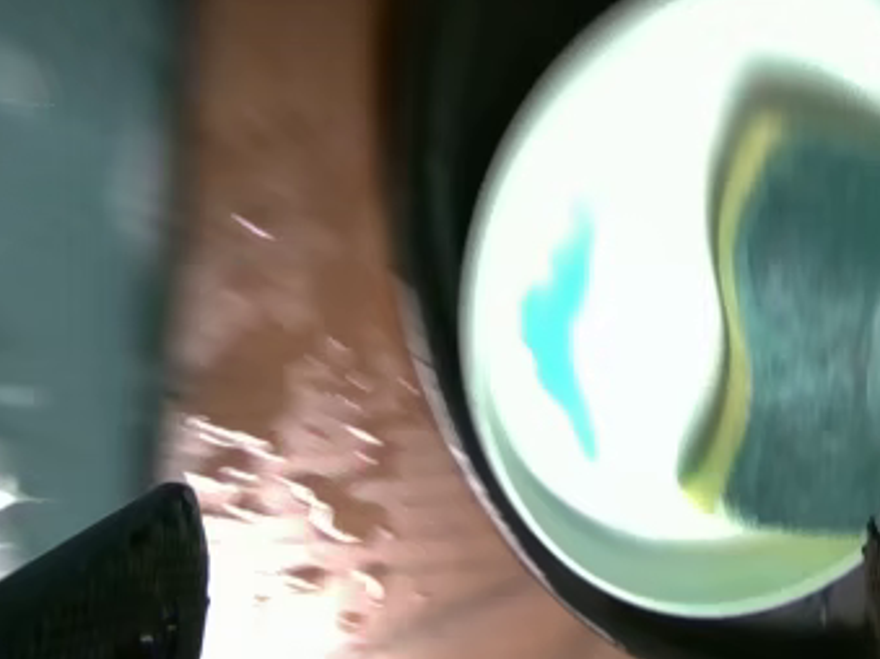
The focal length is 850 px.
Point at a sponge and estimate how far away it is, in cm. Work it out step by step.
Pixel: (795, 465)
Edges: (782, 528), (840, 143)
Size in the image = √((840 − 782)² + (528 − 143)²) = 389 px
Actual size ≈ 11.7 cm
Depth = focal length × actual size ÷ size in the image = 850 × 11.7 ÷ 389 = 25.6 cm
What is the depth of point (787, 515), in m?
0.254
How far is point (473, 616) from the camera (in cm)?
24.0
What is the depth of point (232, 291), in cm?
20.4
